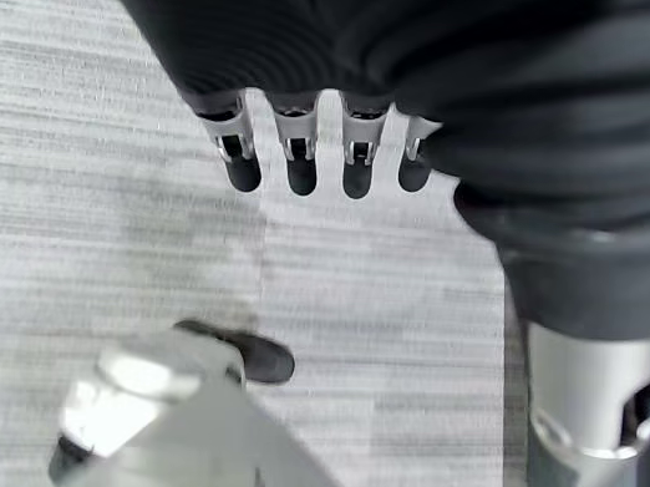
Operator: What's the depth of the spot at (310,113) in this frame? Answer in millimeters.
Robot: 139
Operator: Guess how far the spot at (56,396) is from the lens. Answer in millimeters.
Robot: 554
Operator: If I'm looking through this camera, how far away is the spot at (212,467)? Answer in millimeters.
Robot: 215
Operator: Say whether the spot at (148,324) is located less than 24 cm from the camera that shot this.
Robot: no
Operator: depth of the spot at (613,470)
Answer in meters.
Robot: 0.108
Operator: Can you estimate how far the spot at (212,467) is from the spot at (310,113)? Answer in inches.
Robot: 7.6
